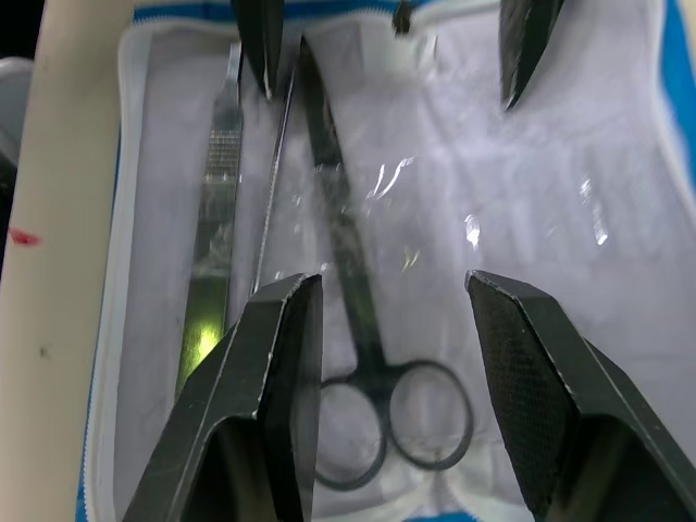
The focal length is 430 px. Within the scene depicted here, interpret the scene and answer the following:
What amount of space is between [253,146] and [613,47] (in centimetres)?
12.3

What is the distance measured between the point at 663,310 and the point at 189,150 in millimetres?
147

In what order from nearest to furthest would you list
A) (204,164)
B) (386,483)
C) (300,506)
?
(300,506)
(386,483)
(204,164)

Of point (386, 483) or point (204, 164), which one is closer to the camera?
point (386, 483)

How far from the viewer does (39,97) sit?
0.458 feet

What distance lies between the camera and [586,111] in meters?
0.137

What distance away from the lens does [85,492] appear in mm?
109

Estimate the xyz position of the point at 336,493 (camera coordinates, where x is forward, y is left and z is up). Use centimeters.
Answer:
(10.7, 0.3, -6.0)

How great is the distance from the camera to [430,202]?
128 millimetres

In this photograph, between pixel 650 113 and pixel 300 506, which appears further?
pixel 650 113

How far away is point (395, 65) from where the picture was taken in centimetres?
14.2

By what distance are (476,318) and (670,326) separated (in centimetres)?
6.3

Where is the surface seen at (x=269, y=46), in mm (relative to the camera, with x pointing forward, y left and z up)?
(120, 23, 60)

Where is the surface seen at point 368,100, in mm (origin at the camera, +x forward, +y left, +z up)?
(138, -6, 51)

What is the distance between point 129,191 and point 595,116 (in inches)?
5.83

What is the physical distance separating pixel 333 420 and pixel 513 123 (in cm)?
10.6

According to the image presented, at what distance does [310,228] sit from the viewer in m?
0.125

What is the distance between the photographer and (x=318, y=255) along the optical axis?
12.3 cm

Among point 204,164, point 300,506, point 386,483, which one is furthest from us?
point 204,164

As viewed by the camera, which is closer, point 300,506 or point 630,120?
point 300,506

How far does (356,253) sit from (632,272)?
8.1 centimetres

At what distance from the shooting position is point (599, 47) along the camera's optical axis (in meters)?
0.140

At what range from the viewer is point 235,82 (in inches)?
5.43
